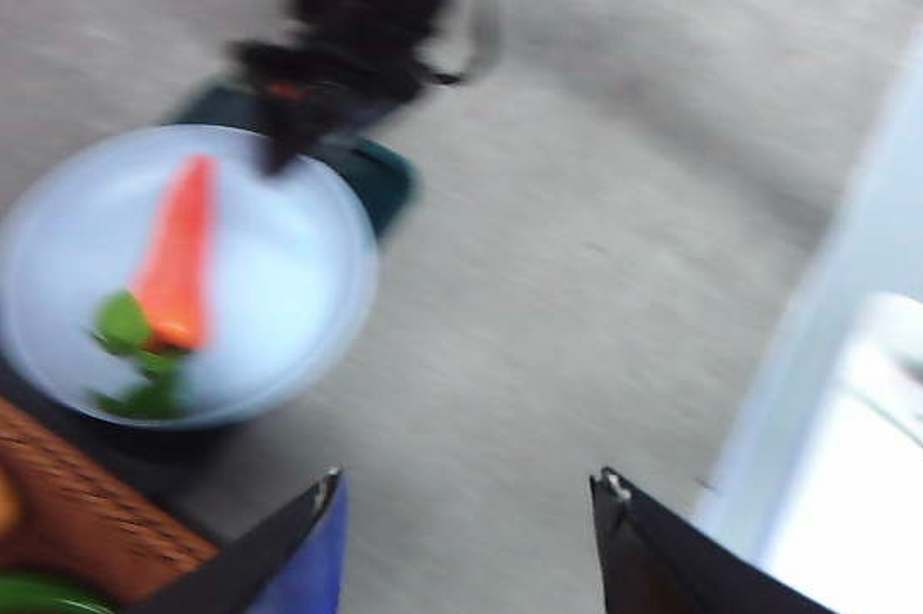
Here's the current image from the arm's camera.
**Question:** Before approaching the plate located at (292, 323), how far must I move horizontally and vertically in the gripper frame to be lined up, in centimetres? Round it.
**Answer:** left 11 centimetres, then down 8 centimetres

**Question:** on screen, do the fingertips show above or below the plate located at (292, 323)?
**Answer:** below

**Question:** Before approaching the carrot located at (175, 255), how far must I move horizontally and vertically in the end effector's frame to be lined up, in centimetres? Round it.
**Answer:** left 16 centimetres, then down 3 centimetres

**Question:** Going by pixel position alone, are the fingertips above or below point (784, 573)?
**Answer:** above

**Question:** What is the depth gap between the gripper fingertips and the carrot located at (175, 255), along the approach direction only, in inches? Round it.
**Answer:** 12 inches

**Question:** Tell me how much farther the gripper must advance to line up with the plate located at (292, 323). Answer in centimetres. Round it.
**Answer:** 31 centimetres

